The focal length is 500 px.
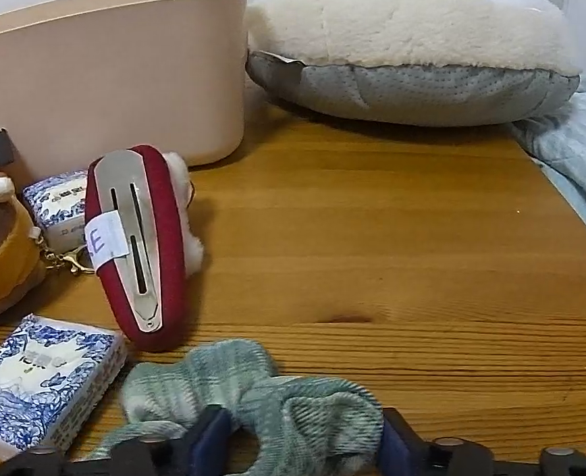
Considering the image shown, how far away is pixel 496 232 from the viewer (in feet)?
0.891

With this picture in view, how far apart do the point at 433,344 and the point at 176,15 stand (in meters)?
0.222

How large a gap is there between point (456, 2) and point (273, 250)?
0.210 metres

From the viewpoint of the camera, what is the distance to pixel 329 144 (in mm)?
370

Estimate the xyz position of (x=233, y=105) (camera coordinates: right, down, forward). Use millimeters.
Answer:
(-38, -87, 322)

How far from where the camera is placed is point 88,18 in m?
0.252

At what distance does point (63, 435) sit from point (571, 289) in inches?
9.34

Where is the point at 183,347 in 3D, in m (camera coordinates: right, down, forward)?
(-0.045, 0.044, 0.200)

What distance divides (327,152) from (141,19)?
160 mm

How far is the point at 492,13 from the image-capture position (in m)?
0.308

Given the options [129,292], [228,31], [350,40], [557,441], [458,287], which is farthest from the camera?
[350,40]

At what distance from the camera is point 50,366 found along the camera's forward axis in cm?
16.8

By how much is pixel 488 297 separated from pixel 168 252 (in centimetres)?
14.7

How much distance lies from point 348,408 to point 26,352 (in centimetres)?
12.8

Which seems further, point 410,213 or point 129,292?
point 410,213

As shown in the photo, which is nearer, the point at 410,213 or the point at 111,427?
the point at 111,427

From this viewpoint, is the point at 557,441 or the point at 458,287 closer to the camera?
the point at 557,441

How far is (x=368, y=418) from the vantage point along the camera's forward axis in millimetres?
123

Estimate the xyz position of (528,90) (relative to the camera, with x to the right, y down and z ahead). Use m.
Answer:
(0.173, -0.114, 0.338)

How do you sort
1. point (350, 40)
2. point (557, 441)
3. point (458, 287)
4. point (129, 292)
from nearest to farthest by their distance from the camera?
point (557, 441)
point (129, 292)
point (458, 287)
point (350, 40)

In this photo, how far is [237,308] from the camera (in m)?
0.221

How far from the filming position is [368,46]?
319 mm

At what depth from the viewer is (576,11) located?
1.816 ft
